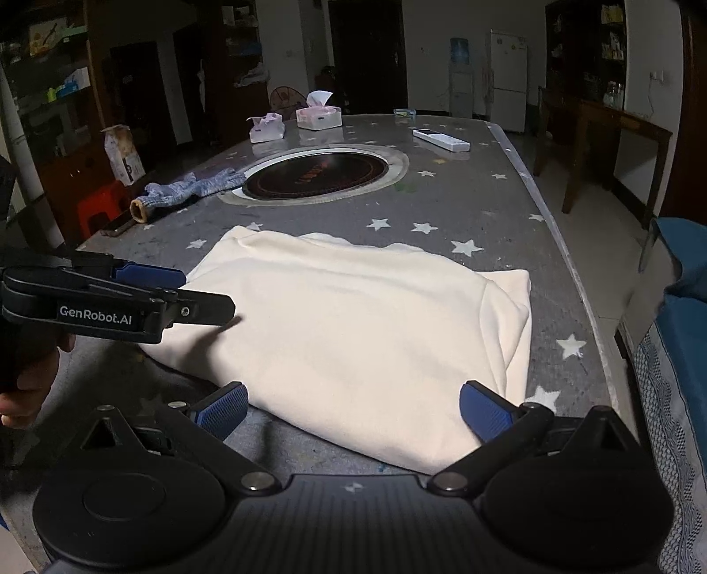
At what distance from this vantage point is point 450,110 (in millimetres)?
3947

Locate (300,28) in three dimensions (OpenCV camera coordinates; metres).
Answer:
(-0.662, -3.466, 2.974)

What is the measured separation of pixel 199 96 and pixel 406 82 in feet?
9.633

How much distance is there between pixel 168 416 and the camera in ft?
0.256

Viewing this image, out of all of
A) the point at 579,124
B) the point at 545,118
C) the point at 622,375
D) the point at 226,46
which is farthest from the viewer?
the point at 226,46

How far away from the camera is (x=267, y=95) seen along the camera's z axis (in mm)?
3575

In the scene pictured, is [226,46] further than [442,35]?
No

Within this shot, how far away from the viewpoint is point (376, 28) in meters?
3.448

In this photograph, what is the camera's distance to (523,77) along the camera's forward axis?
3056 mm

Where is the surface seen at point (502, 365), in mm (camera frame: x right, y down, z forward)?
(80, 32, 162)

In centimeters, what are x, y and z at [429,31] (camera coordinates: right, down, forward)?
(106.6, -385.3, 330.1)

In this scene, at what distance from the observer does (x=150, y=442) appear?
7.5cm

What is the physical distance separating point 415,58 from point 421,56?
0.342 ft

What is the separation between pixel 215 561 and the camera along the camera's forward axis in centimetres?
3.4

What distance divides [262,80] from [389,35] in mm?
1953

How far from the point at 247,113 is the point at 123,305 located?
4.257 m

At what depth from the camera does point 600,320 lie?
3.596 feet

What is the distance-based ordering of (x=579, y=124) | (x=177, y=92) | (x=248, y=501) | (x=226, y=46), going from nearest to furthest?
(x=248, y=501), (x=579, y=124), (x=226, y=46), (x=177, y=92)

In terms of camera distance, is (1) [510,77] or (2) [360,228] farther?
(1) [510,77]

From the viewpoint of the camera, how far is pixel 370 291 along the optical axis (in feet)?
0.719

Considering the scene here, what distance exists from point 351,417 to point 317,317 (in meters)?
0.073

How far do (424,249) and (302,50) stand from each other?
432.6cm
